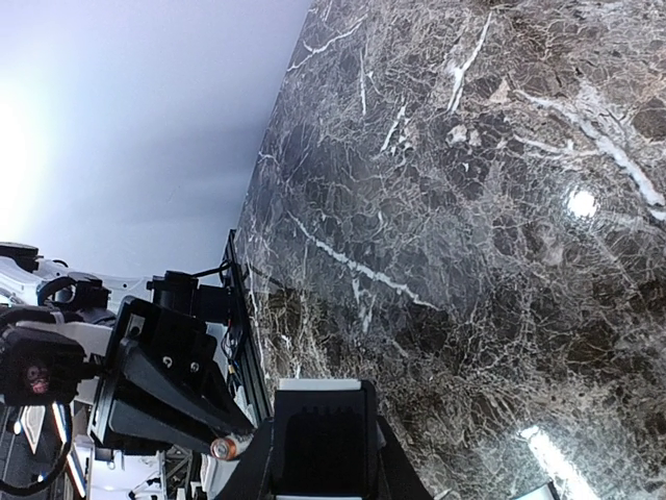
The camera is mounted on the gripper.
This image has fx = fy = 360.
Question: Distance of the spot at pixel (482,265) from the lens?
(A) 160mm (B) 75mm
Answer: A

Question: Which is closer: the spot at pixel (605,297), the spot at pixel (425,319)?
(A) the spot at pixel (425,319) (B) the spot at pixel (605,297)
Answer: B

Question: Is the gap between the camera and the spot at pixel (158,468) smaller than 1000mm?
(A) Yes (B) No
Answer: B

